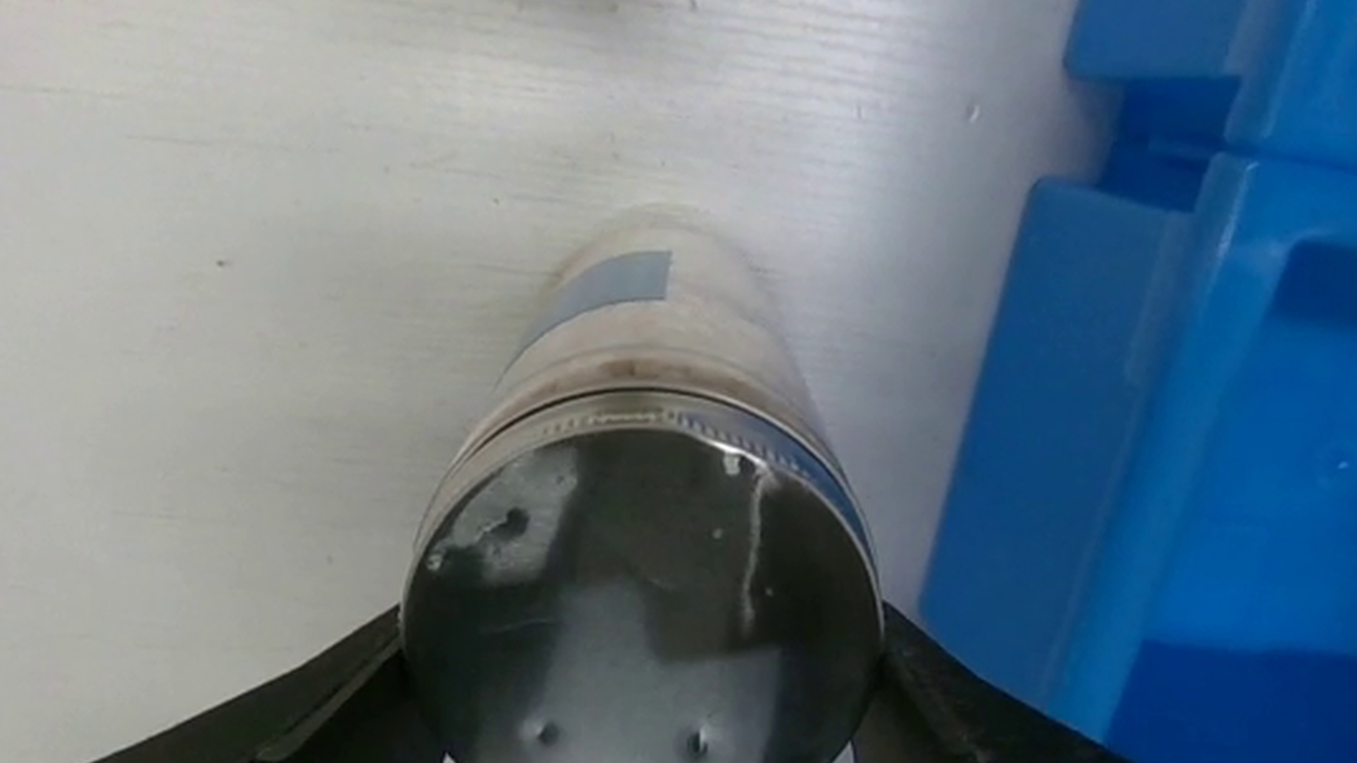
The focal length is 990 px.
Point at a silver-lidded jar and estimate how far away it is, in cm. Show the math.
Pixel: (640, 600)
Edges: (404, 638), (830, 456)
Apparent size = sqrt((830 - 404)**2 + (638 - 456)**2) = 463 px
Actual size ~ 5.5 cm
Distance from the camera = focal length * actual size / apparent size = 990 * 5.5 / 463 = 11.8 cm
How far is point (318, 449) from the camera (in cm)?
27.2
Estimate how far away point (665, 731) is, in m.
0.12
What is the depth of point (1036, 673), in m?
0.20
